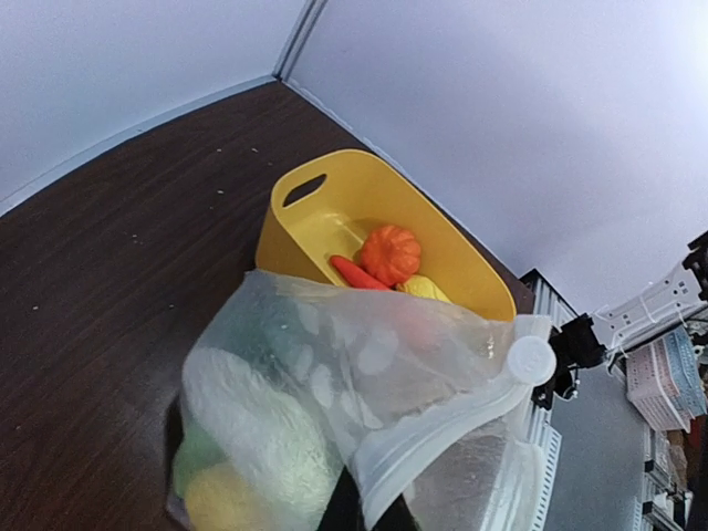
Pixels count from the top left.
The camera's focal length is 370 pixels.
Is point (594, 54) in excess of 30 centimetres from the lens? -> yes
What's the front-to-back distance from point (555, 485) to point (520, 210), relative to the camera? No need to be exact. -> 21 centimetres
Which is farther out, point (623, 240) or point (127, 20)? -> point (623, 240)
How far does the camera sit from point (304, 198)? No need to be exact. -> 46 centimetres
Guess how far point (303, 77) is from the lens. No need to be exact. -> 71 centimetres
